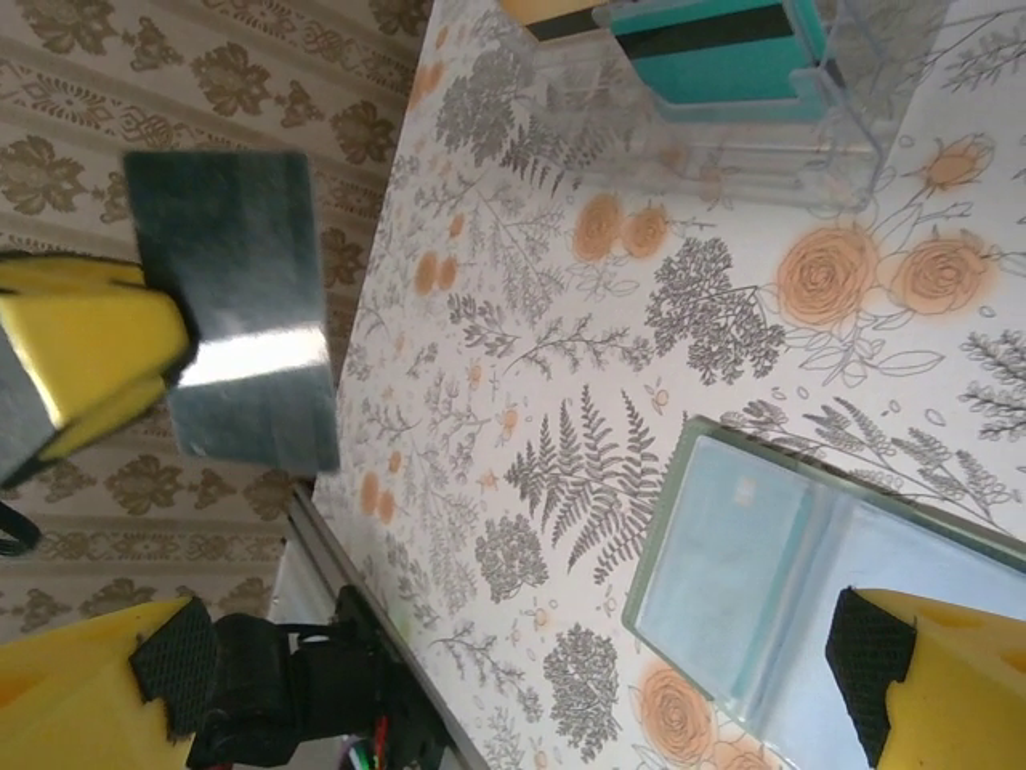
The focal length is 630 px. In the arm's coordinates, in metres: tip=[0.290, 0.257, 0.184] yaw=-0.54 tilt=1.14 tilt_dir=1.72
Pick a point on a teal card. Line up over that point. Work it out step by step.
Teal card: pixel (722, 40)
Spot straight below the gripper: (977, 605)
Error right in the image ≈ -0.014 m
Error up in the image ≈ 0.196 m
Image right, in the arm's axes = (cos(yaw), sin(yaw)) = (cos(-0.54), sin(-0.54)) = (0.858, -0.514)
Image up, in the arm's axes = (-sin(yaw), cos(yaw)) = (0.514, 0.858)
Move = error right * image right + error up * image up = -0.014 * (0.858, -0.514) + 0.196 * (0.514, 0.858) = (0.089, 0.175) m
New position = tip + move = (0.290, 0.257) + (0.089, 0.175) = (0.379, 0.432) m
Distance to move = sqrt(0.089^2 + 0.175^2) = 0.196 m
Lined up before moving (within 0.02 m)? 0.196 >= 0.02, so no
